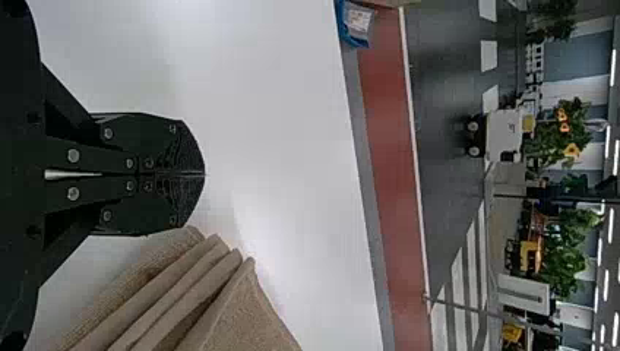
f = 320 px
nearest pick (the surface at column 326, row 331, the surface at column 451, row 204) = surface at column 326, row 331
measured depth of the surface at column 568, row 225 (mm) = 10304
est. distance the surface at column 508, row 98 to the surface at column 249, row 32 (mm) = 10329
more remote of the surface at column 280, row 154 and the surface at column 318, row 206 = surface at column 318, row 206
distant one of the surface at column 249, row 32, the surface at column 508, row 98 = surface at column 508, row 98
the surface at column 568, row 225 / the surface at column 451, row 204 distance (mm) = 9106
